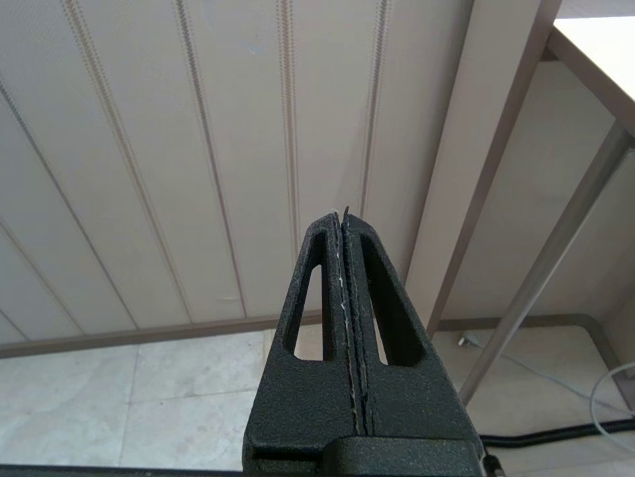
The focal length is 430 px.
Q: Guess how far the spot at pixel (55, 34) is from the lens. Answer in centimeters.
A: 49.4 centimeters
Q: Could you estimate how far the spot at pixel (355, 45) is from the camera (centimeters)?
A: 55.4 centimeters
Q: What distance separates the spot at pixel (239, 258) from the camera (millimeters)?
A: 814 millimeters
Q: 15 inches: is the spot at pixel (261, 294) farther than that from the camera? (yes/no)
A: yes
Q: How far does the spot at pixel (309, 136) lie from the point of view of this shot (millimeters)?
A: 640 millimeters
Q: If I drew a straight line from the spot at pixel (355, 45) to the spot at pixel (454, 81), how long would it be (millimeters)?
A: 153 millimeters
